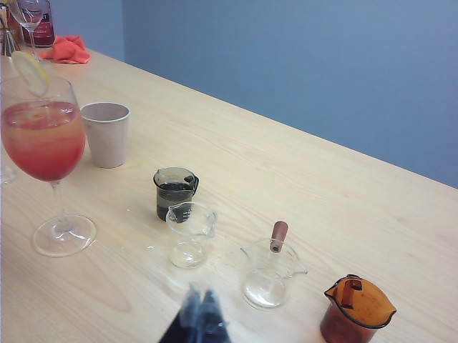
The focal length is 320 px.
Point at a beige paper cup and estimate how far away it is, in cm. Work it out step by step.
Location: (102, 125)
Opposite edges: (105, 102), (105, 167)
Size in pixels = 167 - 102 = 65 px
Physical size ≈ 11.1 cm
Depth = focal length × physical size / size in pixels = 320 × 11.1 / 65 = 54.6 cm
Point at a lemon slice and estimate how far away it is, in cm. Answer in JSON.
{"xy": [26, 64], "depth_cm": 32.8}
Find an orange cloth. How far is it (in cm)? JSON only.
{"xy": [69, 49], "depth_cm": 95.4}
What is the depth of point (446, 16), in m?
1.096
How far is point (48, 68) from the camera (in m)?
0.905
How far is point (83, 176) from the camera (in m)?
0.533
